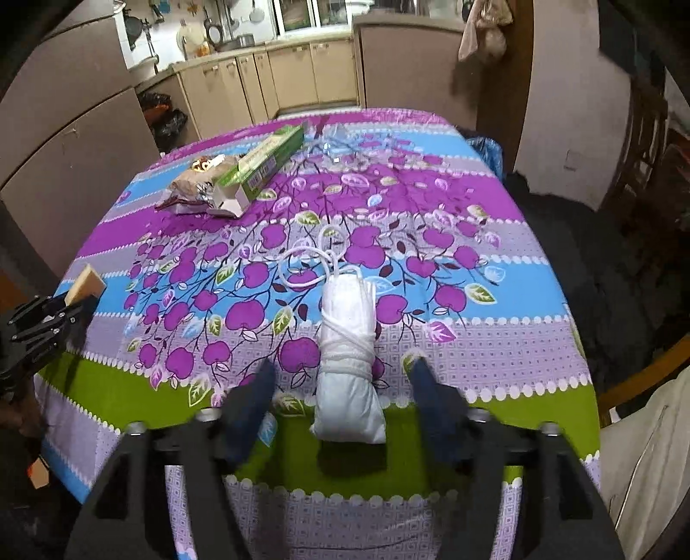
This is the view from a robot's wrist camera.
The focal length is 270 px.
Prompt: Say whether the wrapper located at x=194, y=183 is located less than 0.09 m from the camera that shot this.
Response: no

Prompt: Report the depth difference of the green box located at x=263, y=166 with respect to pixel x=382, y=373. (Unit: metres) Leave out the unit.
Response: 0.107

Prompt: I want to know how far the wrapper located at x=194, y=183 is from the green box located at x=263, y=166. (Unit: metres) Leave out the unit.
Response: 0.072

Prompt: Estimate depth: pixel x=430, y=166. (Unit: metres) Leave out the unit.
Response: 0.245

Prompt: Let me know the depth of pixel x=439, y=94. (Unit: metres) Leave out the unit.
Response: 0.859

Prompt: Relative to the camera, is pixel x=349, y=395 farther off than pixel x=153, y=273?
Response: no

